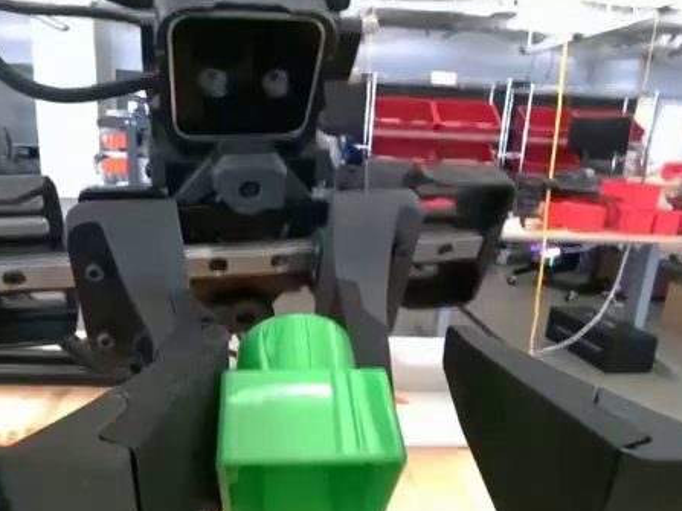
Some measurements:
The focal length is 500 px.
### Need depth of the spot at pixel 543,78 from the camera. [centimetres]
474.5

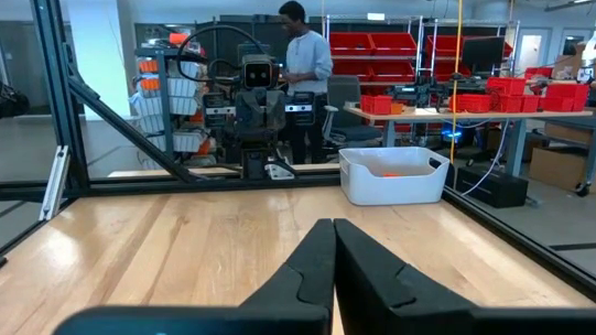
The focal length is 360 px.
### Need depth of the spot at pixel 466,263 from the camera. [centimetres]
46.5

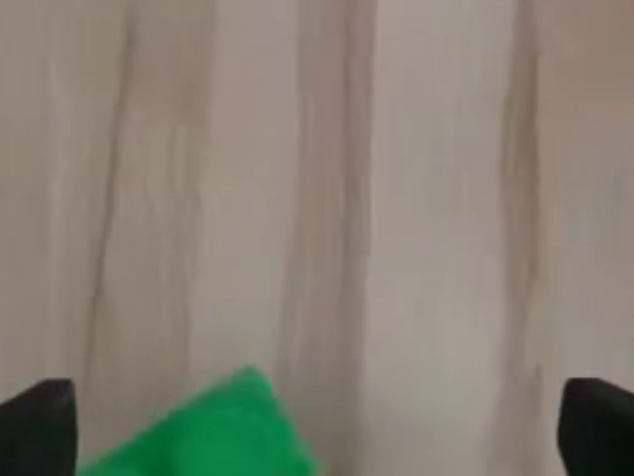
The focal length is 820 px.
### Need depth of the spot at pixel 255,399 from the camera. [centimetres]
18.2

